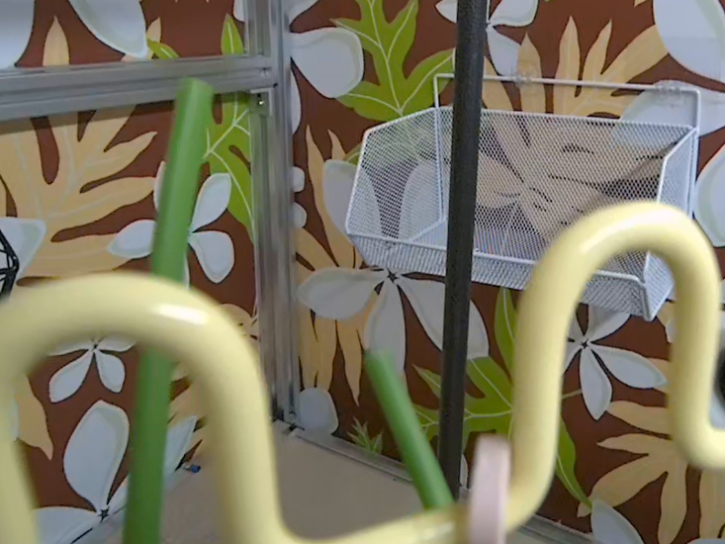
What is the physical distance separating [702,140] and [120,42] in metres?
0.506

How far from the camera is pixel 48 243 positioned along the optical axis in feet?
2.094

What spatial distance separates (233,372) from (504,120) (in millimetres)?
570

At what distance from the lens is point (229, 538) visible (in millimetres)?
86

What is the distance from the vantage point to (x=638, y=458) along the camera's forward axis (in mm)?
639

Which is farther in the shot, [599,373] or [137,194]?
[137,194]

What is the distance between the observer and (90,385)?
703mm

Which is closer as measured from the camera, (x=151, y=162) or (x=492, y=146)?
(x=492, y=146)

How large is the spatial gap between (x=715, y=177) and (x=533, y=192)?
0.564 feet

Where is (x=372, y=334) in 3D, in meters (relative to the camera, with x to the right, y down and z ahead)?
(0.020, 0.067, 0.810)

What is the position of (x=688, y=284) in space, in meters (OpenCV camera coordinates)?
(0.043, 0.002, 0.081)

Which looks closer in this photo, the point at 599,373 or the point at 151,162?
the point at 599,373

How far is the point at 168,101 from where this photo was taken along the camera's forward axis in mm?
689

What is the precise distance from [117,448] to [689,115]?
0.622 metres

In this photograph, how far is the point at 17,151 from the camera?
1.962 ft

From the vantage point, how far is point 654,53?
50.5 cm

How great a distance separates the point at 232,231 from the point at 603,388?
0.435m

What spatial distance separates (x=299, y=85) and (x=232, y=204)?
142 millimetres

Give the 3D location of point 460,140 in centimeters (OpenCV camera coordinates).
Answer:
(5.5, -6.7, 35.9)

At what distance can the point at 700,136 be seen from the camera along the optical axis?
500 mm

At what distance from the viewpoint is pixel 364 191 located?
23.04 inches
